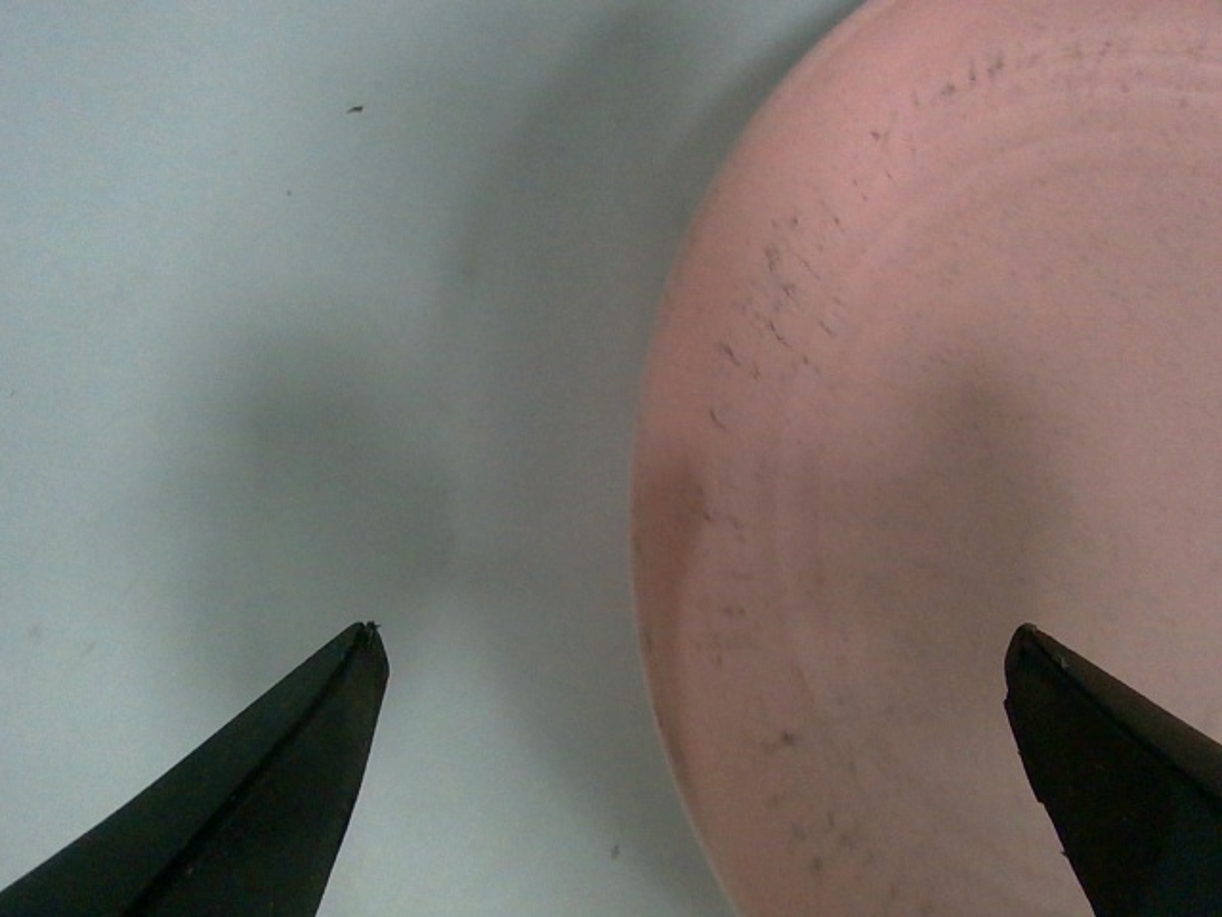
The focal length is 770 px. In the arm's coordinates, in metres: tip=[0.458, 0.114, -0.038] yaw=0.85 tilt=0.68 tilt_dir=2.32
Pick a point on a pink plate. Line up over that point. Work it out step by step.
Pink plate: at (930, 409)
Going straight down, the gripper lands at: (647, 620)
Error right in the picture ≈ 0.051 m
Error up in the picture ≈ 0.038 m
Picture right, in the arm's axes = (cos(yaw), sin(yaw)) = (cos(0.85), sin(0.85)) = (0.660, 0.751)
Picture up, in the arm's axes = (-sin(yaw), cos(yaw)) = (-0.751, 0.660)
Move = error right * picture right + error up * picture up = 0.051 * (0.660, 0.751) + 0.038 * (-0.751, 0.660) = (0.005, 0.063) m
Goal = tip + move = (0.458, 0.114) + (0.005, 0.063) = (0.463, 0.177) m
Length of the move = sqrt(0.005^2 + 0.063^2) = 0.063 m
Lined up before moving (within 0.02 m)? 0.063 >= 0.02, so no
